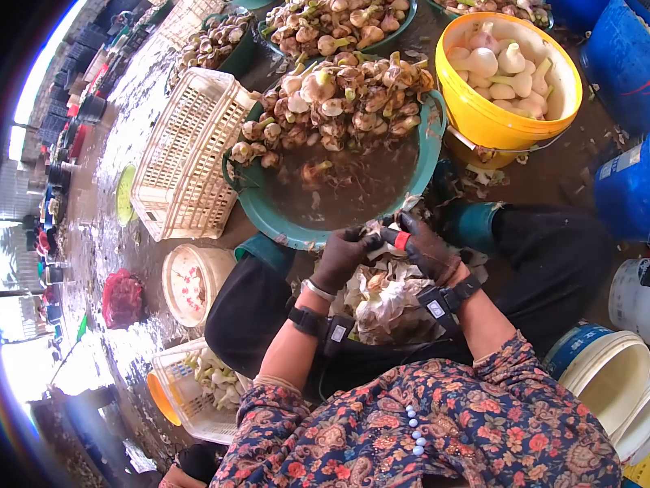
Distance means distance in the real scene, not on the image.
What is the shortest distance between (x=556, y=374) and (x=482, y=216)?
41.0 centimetres

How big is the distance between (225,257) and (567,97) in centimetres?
100.8

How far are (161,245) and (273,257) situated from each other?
0.93 meters

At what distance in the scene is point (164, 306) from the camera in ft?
3.67

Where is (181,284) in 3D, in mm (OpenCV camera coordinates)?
(-531, 139, 796)

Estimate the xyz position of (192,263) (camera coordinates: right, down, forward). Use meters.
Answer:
(-0.498, 0.067, 0.835)

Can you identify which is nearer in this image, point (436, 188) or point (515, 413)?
point (515, 413)

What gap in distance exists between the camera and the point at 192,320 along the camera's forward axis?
29.04 inches

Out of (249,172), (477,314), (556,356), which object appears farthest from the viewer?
(249,172)

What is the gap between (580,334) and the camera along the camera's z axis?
31.9 centimetres

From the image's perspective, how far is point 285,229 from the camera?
0.63 meters

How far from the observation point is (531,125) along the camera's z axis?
27.6 cm

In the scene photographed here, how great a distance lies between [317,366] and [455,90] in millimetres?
528

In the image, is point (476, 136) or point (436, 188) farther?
point (436, 188)

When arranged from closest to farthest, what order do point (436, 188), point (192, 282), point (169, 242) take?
point (436, 188), point (192, 282), point (169, 242)

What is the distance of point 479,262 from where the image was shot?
578mm

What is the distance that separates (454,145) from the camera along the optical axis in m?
0.61

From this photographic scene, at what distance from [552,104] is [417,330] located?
645mm

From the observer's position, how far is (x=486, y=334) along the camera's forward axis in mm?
283

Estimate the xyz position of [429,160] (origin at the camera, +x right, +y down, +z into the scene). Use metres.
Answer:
(0.226, -0.188, 0.501)

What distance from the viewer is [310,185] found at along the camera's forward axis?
671mm

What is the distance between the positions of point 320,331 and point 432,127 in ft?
1.62
